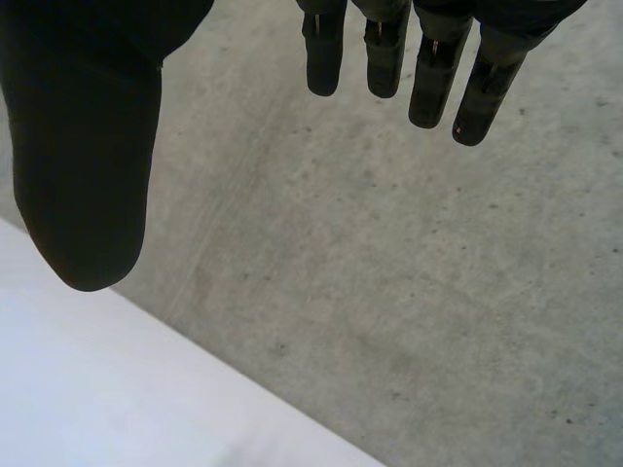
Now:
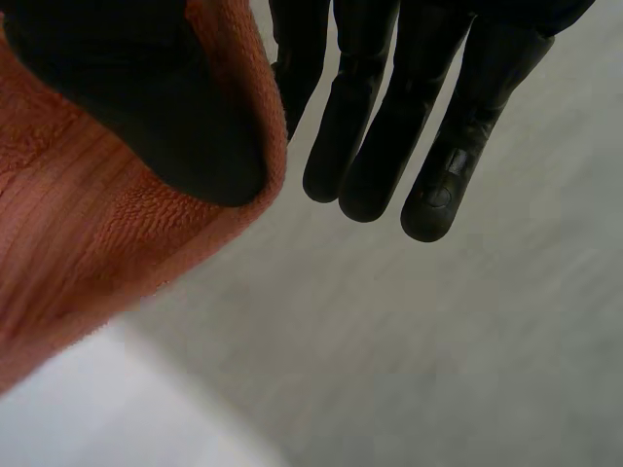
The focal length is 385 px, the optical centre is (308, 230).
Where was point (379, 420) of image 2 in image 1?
out of view
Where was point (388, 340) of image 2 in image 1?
[568, 389]
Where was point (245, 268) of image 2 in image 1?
[403, 345]
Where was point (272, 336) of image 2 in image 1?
[445, 407]
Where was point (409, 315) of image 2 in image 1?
[582, 360]
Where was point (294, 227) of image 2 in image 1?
[439, 296]
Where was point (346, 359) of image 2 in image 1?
[528, 418]
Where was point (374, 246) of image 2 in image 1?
[523, 297]
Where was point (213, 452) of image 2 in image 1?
out of view
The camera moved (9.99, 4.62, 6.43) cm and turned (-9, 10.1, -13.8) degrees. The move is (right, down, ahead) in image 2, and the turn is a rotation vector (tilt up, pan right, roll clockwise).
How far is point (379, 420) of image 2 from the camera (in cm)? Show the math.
In image 1: out of view, so can't triangulate
Estimated depth ≈ 60.2 cm
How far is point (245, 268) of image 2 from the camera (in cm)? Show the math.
In image 1: (403, 345)
Lens distortion: small
Corrected for the turn = (403, 345) rotated by (9, -10.1, 13.8) degrees = (311, 290)
Shift in x = 311 - 245 = 66 px
Pixels from centre = 311 - 308 = 3 px
Depth = (focal length × move right - pixels from centre × move ahead) / shift = (385 × 9.99 - 3 × 6.43) / 66 = (3846.15 - 19.29) / 66 = 3826.86 / 66 = 58.0 cm
